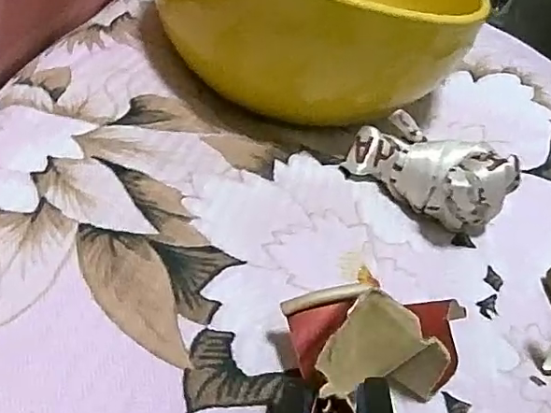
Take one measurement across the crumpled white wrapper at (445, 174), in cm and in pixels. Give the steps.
Physical size ~ 5.4 cm
Endpoints: (371, 127), (500, 209)
Size in the image = sqrt((500 - 371)**2 + (209 - 127)**2) = 153 px
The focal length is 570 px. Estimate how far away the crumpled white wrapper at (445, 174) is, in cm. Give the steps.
Distance = focal length * physical size / size in the image = 570 * 5.4 / 153 = 20.1 cm
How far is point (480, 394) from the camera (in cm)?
15.0
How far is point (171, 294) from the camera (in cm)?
13.5
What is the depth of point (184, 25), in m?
0.184
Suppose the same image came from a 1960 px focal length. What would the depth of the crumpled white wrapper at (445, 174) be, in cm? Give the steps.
Distance = focal length * physical size / size in the image = 1960 * 5.4 / 153 = 69.2 cm
